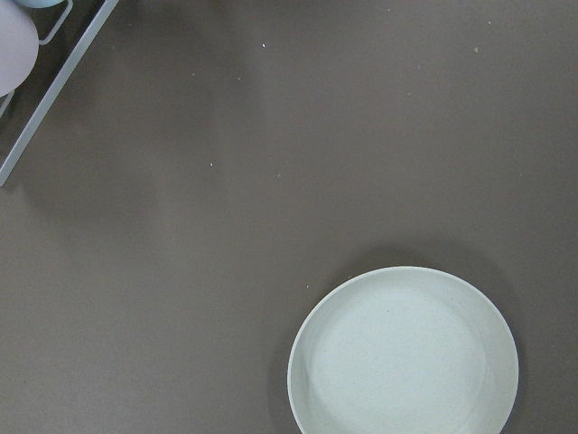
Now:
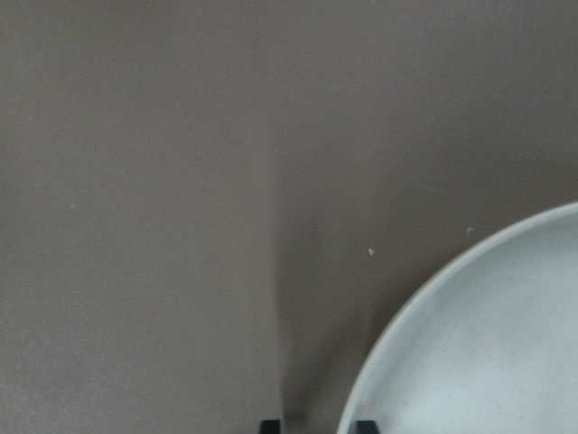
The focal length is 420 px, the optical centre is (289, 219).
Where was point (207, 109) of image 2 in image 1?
[239, 231]
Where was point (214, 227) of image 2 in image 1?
[243, 277]
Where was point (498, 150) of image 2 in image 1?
[361, 242]
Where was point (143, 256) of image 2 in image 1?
[215, 289]
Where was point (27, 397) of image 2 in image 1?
[171, 346]
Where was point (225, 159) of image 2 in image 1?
[246, 250]
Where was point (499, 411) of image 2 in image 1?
[368, 355]
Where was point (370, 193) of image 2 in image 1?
[307, 261]
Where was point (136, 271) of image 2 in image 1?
[213, 295]
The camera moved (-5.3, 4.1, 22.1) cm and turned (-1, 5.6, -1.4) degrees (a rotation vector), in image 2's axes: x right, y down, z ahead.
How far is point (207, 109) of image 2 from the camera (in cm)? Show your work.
Same point in image 1: (239, 231)
Lens distortion: small
Without the rotation = (239, 231) rotated by (1, -5.6, 1.4) degrees = (197, 222)
Shift in y = 222 - 109 = 113 px
Pixels from centre = 222 - 219 = 3 px
Depth = (focal length × move down - pixels from centre × move ahead) / shift = (420 × 4.1 - 3 × 22.1) / 113 = (1722 - 66.3) / 113 = 1655.7 / 113 = 14.7 cm
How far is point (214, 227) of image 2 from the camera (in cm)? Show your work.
Same point in image 1: (243, 277)
Lens distortion: small
Without the rotation = (243, 277) rotated by (1, -5.6, 1.4) degrees = (200, 269)
Shift in y = 269 - 227 = 42 px
Pixels from centre = 269 - 219 = 50 px
Depth = (focal length × move down - pixels from centre × move ahead) / shift = (420 × 4.1 - 50 × 22.1) / 42 = (1722 - 1105) / 42 = 617 / 42 = 14.7 cm
